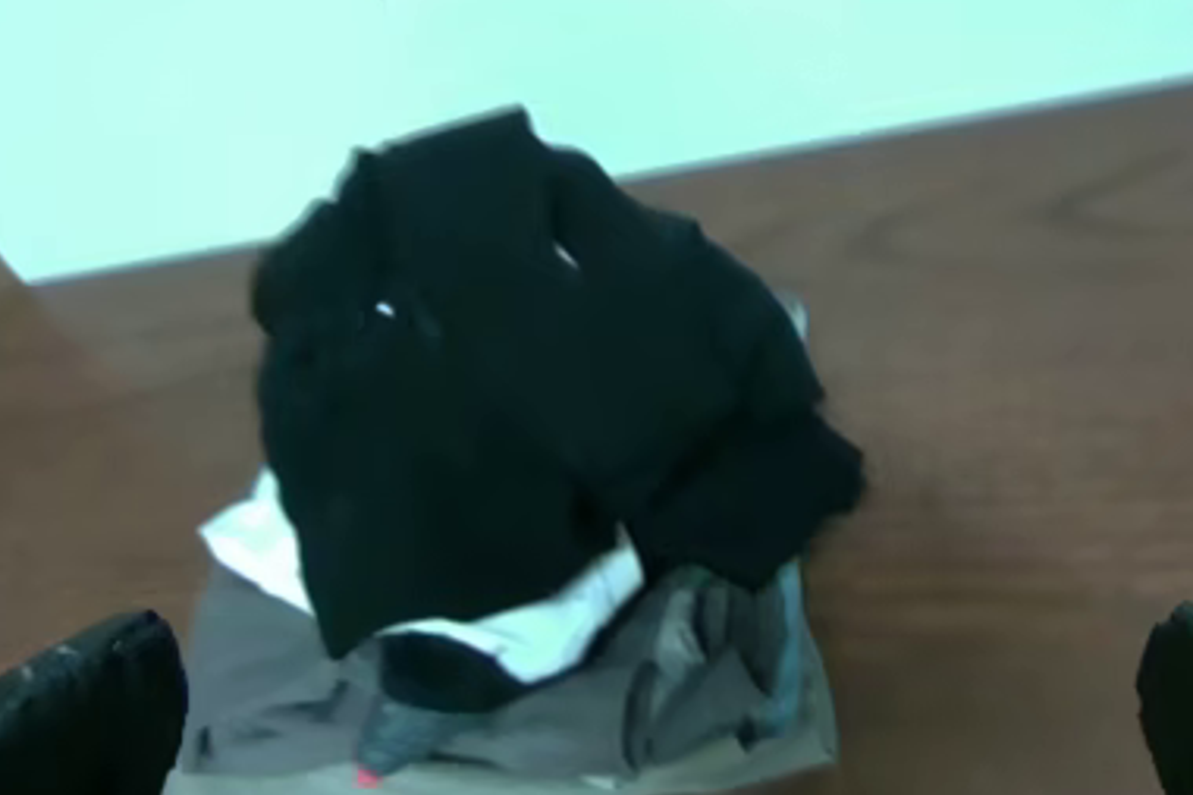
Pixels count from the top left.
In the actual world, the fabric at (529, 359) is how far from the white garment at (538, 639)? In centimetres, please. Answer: 9.9 cm
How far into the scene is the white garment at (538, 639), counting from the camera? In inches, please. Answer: It's about 13.9 in away.
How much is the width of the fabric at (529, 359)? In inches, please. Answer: Somewhere near 8.3 in.
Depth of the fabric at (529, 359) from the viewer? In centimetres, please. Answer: Maybe 37.7 cm.
